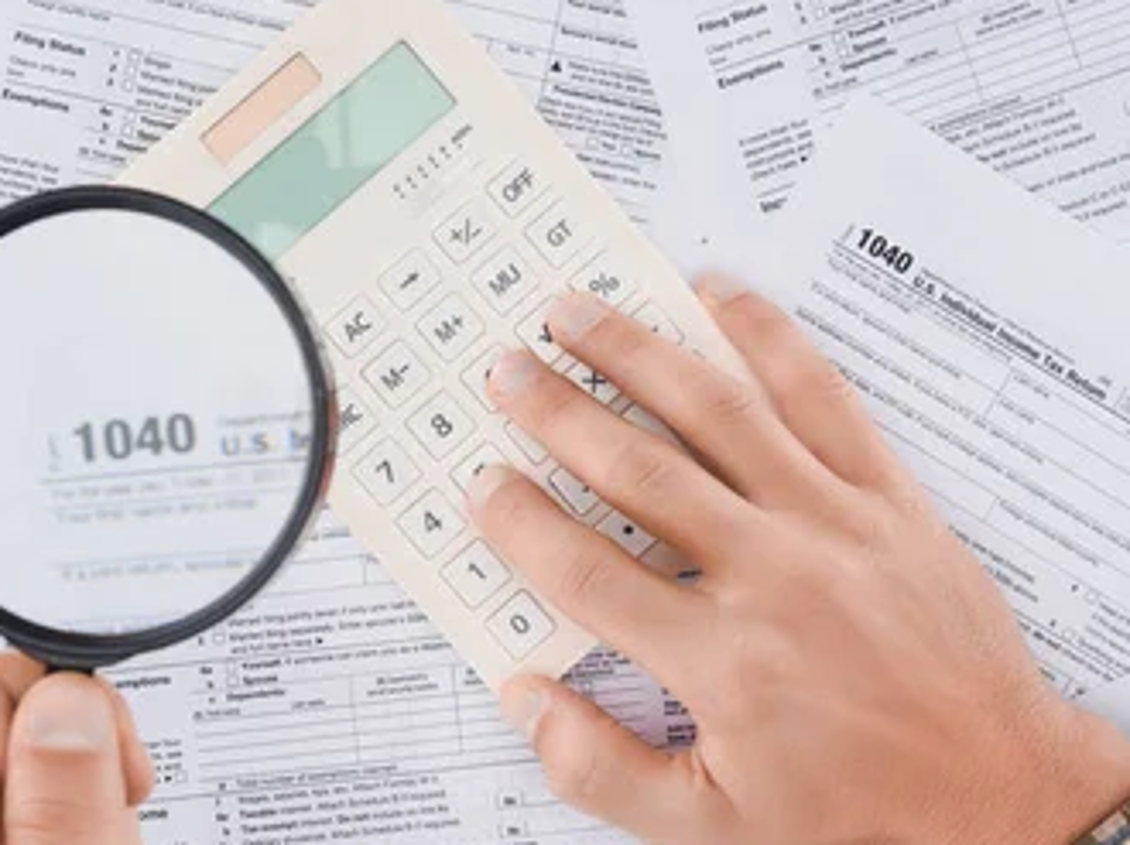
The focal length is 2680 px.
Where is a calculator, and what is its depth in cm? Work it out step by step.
Position in the image: (426, 282)
Endpoints: (330, 1), (563, 672)
Apparent span = sqrt((563 - 330)**2 + (672 - 1)**2) = 710 px
Real span ~ 17.4 cm
Depth = focal length * real span / apparent span = 2680 * 17.4 / 710 = 65.7 cm
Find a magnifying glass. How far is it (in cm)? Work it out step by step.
Position in the image: (101, 422)
Endpoints: (94, 668), (107, 189)
Apparent span = sqrt((107 - 94)**2 + (668 - 189)**2) = 479 px
Real span ~ 9.6 cm
Depth = focal length * real span / apparent span = 2680 * 9.6 / 479 = 53.7 cm
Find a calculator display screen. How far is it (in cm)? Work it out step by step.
Position in the image: (337, 152)
Endpoints: (237, 230), (433, 73)
Apparent span = sqrt((433 - 237)**2 + (230 - 73)**2) = 251 px
Real span ~ 6.2 cm
Depth = focal length * real span / apparent span = 2680 * 6.2 / 251 = 66.2 cm
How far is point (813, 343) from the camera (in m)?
0.66
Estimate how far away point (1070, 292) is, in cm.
66.3
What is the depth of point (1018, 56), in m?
0.67
